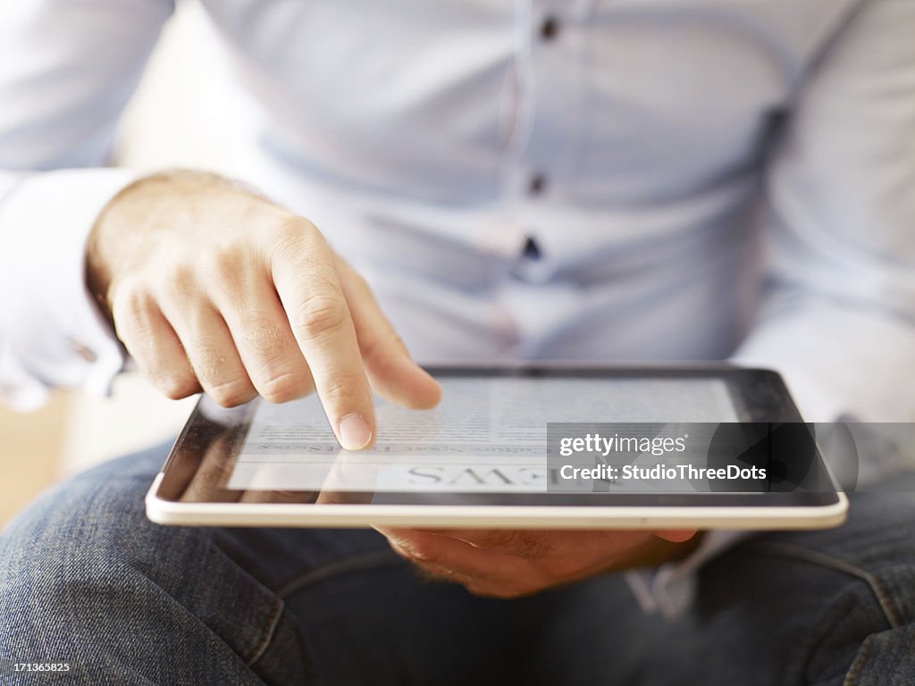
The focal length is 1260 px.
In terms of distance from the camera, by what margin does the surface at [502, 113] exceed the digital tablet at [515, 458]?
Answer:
15.9 centimetres
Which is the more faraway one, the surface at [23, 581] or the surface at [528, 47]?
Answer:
The surface at [528, 47]
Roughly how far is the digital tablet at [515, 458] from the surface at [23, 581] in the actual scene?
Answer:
18.8 centimetres
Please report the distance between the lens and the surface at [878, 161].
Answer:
63.5 centimetres
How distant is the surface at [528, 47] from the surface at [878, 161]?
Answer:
18.9 centimetres
